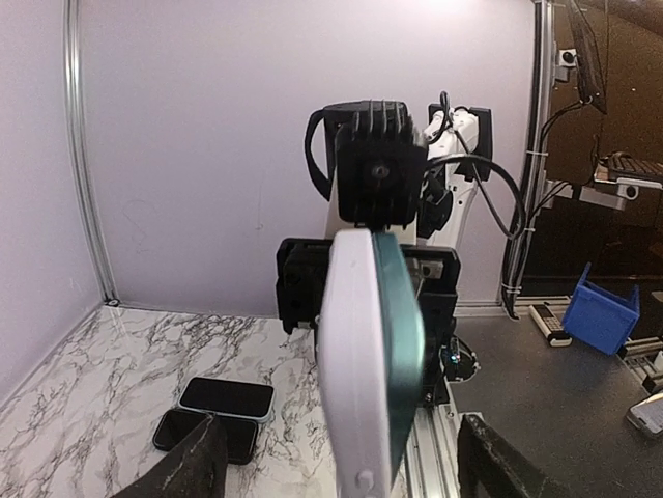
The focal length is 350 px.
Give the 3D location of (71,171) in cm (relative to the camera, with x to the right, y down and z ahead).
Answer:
(-63.6, -20.1, 65.3)

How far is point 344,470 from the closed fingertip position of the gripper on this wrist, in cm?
3.0

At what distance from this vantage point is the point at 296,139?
2.151 ft

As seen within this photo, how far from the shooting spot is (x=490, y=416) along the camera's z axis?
1.547 ft

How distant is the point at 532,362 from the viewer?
0.577 meters

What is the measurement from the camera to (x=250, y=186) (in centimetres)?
69.7

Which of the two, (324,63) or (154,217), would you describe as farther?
(154,217)

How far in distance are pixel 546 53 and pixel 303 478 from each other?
83.5 cm

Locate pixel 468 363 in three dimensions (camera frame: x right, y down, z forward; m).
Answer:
(0.238, 0.196, 0.588)

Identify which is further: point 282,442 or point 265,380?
point 265,380

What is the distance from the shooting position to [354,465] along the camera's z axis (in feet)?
0.207

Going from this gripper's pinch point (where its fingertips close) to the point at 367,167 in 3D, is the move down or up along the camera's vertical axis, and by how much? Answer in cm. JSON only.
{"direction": "up", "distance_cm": 9.0}

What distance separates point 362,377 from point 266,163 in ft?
2.191

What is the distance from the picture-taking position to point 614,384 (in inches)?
19.30

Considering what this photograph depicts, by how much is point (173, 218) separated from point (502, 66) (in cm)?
77.2

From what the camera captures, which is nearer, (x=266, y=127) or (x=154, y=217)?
(x=266, y=127)

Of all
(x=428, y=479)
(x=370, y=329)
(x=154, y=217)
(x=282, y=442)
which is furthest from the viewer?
(x=154, y=217)

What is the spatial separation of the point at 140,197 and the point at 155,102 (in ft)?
0.727

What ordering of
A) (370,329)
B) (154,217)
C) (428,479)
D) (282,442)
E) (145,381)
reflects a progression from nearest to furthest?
(370,329) < (428,479) < (282,442) < (145,381) < (154,217)

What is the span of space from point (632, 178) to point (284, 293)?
2.396ft

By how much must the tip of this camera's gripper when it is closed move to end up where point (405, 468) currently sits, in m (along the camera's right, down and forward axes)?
(0.088, 0.226, 0.305)

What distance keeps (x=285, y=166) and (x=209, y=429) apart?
639 millimetres

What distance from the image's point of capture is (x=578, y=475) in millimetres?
344

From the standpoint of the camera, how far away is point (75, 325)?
0.655 m

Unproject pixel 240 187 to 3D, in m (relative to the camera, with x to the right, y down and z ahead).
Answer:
(-0.202, -0.142, 0.699)

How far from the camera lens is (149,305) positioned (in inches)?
31.28

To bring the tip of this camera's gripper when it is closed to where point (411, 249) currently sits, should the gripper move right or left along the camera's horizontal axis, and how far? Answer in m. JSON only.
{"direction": "right", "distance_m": 0.039}
